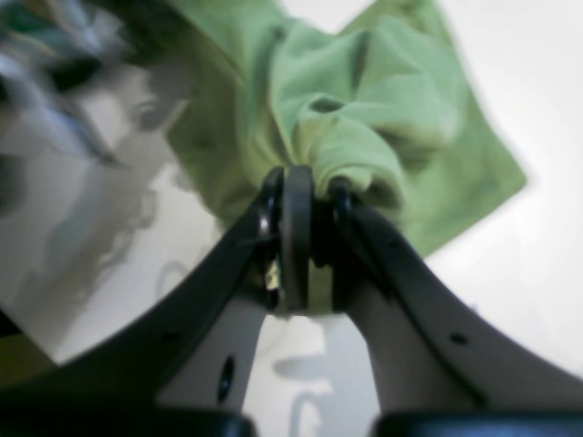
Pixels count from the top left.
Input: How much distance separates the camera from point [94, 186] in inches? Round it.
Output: 17
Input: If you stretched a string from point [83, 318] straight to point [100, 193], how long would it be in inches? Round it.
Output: 6
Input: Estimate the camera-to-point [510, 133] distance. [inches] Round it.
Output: 10
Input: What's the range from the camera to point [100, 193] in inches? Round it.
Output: 17
